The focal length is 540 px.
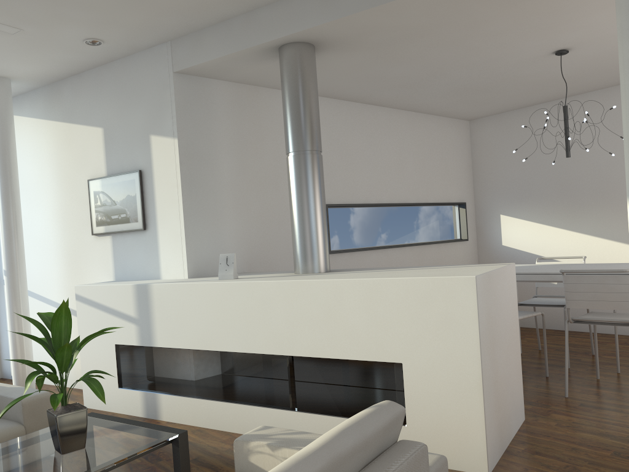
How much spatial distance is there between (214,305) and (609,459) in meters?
2.06

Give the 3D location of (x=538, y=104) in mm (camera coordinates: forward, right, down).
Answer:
(5293, 2176, -1413)

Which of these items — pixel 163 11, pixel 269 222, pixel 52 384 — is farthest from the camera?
pixel 52 384

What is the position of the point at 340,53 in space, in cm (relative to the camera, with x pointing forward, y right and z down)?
(342, 16, -124)

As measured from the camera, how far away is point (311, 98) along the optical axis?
3206mm

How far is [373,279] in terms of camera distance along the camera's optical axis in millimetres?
2526

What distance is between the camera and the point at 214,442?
2.91 metres

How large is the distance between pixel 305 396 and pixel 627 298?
1850mm

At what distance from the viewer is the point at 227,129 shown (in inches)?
151

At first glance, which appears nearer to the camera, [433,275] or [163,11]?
[433,275]

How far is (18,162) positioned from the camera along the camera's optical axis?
4.57 metres

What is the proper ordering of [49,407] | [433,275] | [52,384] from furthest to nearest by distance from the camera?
[52,384]
[49,407]
[433,275]

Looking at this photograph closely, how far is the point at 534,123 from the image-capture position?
534cm

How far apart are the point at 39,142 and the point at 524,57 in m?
3.76

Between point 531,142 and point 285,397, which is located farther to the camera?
point 531,142

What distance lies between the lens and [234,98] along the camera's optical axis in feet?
12.7

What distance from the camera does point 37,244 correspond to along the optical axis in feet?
14.7

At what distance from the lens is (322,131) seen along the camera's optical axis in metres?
4.43

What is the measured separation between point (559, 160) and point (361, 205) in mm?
2039

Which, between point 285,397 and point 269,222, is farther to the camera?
point 269,222

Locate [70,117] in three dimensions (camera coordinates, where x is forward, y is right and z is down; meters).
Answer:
(4.16, -1.87, -1.01)

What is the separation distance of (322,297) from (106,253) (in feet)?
6.83

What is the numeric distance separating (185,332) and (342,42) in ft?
6.39
